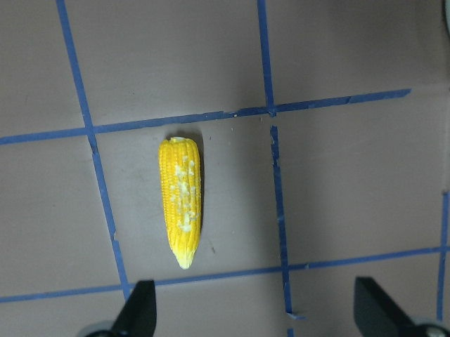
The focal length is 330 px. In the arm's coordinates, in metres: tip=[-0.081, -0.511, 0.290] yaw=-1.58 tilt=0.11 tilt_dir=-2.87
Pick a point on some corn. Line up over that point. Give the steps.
Corn: pixel (178, 152)
Where the gripper would land: (230, 165)
Offset right in the image: about -0.063 m
Offset up in the image: about 0.027 m
Image right, in the arm's axes = (cos(yaw), sin(yaw)) = (cos(-1.58), sin(-1.58)) = (-0.009, -1.000)
Image up, in the arm's axes = (-sin(yaw), cos(yaw)) = (1.000, -0.009)
Move = offset right * image right + offset up * image up = -0.063 * (-0.009, -1.000) + 0.027 * (1.000, -0.009) = (0.028, 0.063) m
Goal = tip + move = (-0.081, -0.511) + (0.028, 0.063) = (-0.053, -0.448) m
Length of the move = sqrt(0.028^2 + 0.063^2) = 0.069 m
Lined up to begin with (within 0.02 m)? 0.069 >= 0.02, so no
